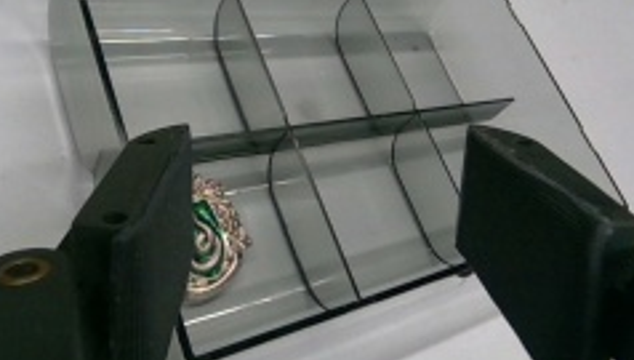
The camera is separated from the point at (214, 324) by 172 millimeters.
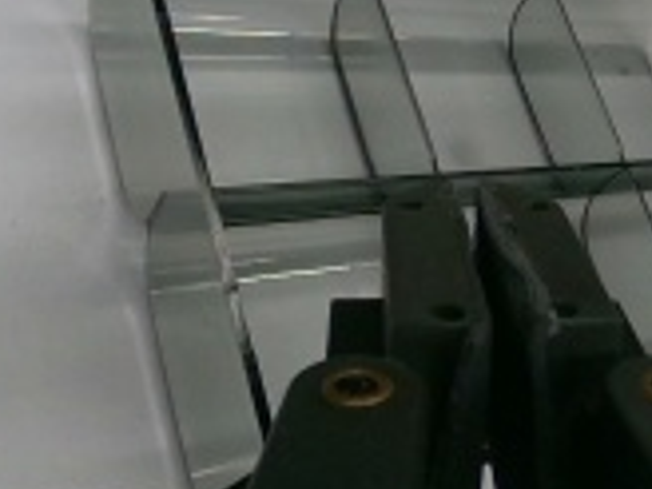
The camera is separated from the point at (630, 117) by 262 millimeters.
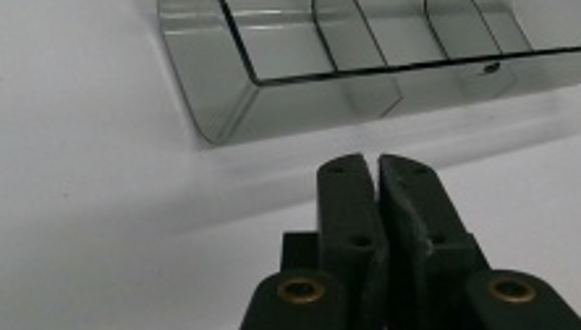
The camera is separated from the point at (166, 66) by 189 millimeters.
